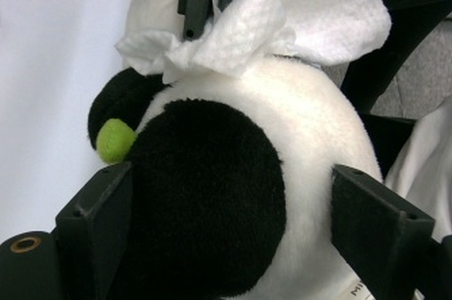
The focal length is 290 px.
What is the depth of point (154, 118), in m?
0.119
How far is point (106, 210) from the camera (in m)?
0.072
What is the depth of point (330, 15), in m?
0.133
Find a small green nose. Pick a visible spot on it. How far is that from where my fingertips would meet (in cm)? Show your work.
Where the fingertips would meet: pixel (228, 179), depth ≈ 11.2 cm
Small green nose: pixel (115, 141), depth ≈ 9.5 cm
Ahead = object depth − fingertip depth = 9.5 − 11.2 = -1.7 cm
Right of the fingertips ≈ -3.8 cm
Down from the fingertips ≈ -1.3 cm
Distance = √(ahead² + right² + down²) = √((-1.7)² + (-3.8)² + (-1.3)²) = 4.4 cm
